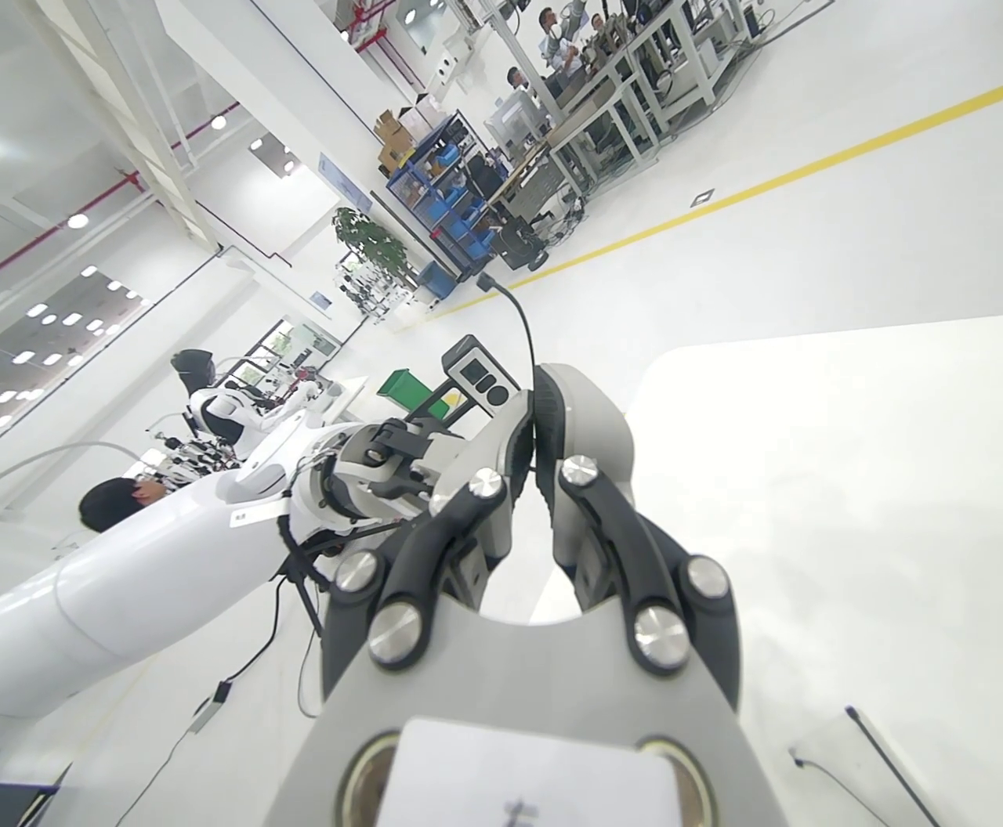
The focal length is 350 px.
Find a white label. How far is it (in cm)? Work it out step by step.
Pixel: (454, 774)
Edges: (391, 772), (672, 772)
Apparent span = 672 - 391 = 281 px
True span: about 3.5 cm
Distance = focal length * true span / apparent span = 350 * 3.5 / 281 = 4.4 cm
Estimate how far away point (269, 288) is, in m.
5.900
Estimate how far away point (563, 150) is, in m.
3.712
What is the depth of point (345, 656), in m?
0.058
